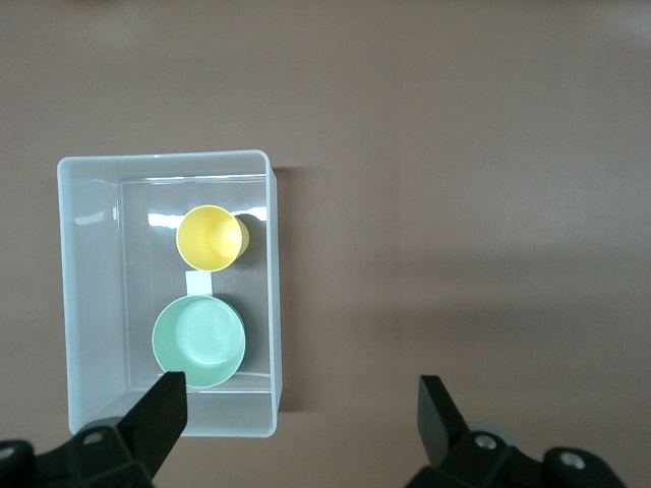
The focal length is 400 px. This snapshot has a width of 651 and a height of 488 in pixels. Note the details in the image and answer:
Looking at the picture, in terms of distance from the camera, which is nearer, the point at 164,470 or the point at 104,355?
the point at 104,355

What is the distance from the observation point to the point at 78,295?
0.465m

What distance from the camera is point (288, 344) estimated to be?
21.24 inches

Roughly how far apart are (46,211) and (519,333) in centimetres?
67.1

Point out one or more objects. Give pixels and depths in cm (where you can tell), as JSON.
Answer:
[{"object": "cup", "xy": [210, 237], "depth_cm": 52.8}, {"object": "clear bin", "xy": [91, 304]}, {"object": "bowl", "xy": [199, 340], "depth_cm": 54.2}]

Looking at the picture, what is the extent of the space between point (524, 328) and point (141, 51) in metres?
0.641

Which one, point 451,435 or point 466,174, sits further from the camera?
point 466,174

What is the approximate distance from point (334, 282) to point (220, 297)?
0.519 ft

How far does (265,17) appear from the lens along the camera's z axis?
1.731ft

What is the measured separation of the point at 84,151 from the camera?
1.777 feet

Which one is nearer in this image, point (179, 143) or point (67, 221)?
point (67, 221)

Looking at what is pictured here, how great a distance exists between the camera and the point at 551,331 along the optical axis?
20.58 inches

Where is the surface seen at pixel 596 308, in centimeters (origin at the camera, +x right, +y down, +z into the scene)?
(35.7, 8.0, 52.0)

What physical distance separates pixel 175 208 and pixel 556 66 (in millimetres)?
544

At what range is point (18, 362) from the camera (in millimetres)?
552

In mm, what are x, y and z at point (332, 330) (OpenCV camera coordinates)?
(5, 112, 535)

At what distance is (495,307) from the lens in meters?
0.525

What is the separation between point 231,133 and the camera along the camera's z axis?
533mm
